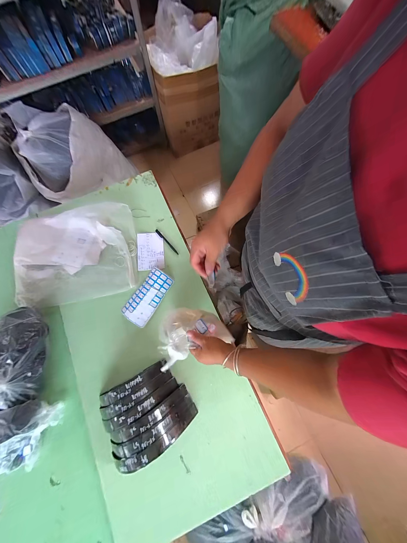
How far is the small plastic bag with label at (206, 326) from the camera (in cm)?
51.6
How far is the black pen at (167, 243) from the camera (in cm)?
76.4
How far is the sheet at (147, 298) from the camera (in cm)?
68.7
